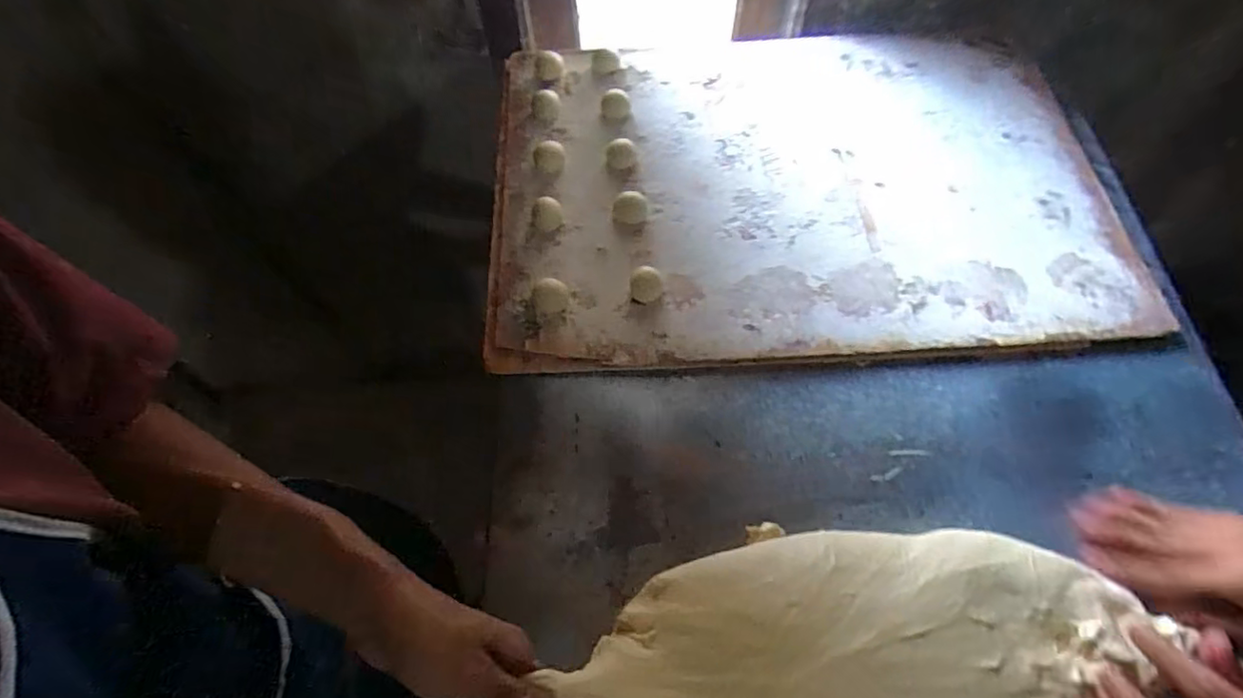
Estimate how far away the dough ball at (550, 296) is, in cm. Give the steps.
Endpoints: (530, 296), (570, 296)
True size ≈ 3.6 cm
Size in pixels = 570 - 530 = 40 px
Focal length ≈ 620 px
Depth = focal length · true size / size in pixels = 620 · 3.6 / 40 = 55.8 cm
